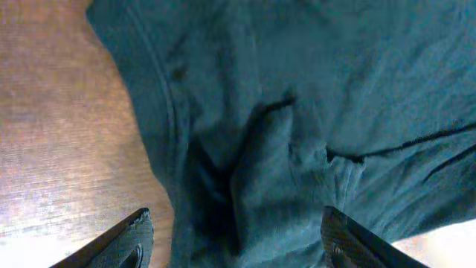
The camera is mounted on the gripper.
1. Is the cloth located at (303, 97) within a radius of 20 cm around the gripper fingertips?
yes
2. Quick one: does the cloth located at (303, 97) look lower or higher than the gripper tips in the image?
higher
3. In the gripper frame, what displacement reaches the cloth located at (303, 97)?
4.5 cm to the right, 2.1 cm up, 9.3 cm forward
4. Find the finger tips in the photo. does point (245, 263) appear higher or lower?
lower
